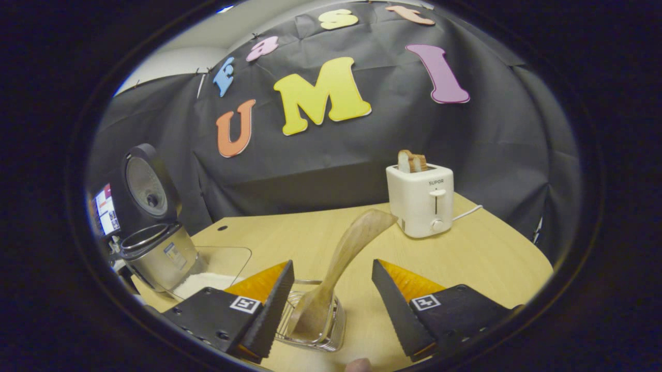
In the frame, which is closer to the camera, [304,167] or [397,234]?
[397,234]

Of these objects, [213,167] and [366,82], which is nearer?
[366,82]

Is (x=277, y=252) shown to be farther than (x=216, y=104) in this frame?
No

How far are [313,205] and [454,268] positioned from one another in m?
0.582

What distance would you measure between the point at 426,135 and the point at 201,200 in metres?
1.345

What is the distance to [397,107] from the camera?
419 millimetres

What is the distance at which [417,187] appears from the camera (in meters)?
0.323

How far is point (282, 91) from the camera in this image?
552mm

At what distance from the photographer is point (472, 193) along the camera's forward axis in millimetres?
463

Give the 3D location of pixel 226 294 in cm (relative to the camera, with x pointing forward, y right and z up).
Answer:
(6.9, -5.9, -6.1)

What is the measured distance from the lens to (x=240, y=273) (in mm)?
332

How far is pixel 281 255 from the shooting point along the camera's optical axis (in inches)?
16.09

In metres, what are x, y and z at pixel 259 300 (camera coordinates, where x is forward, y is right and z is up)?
(0.079, -0.041, -0.068)

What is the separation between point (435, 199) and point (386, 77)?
0.455 metres

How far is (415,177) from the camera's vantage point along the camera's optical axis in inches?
12.81

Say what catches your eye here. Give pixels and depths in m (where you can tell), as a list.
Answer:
- table (465,258): 0.232 m
- wire chopstick holder (331,331)
- wooden spoon (339,258)
- toaster (421,198): 0.327 m
- clear rice container (216,268)

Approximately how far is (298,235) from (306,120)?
0.465m

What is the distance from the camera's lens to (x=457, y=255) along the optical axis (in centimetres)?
24.8
